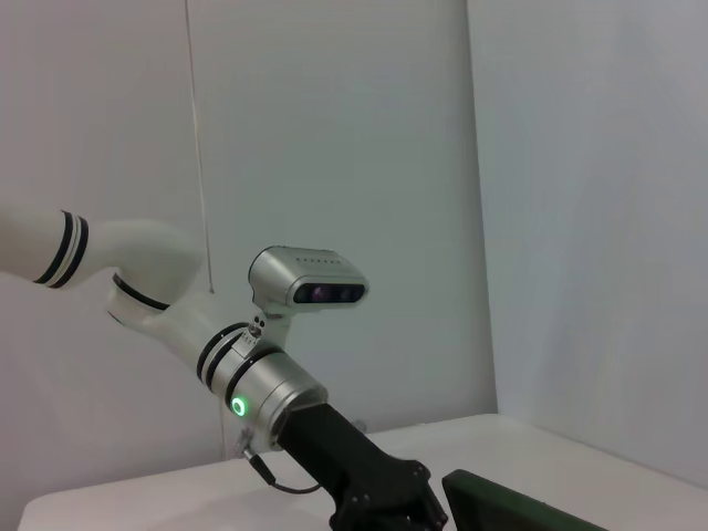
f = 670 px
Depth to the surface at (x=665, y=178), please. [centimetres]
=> Maybe 63.9 centimetres.
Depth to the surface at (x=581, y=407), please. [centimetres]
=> Maybe 79.7 centimetres.
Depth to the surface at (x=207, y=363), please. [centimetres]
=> Maybe 51.3 centimetres.
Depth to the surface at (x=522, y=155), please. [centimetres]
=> Maybe 84.5 centimetres.
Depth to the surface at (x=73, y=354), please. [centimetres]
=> Maybe 76.0 centimetres.
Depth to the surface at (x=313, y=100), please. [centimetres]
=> Maybe 84.9 centimetres.
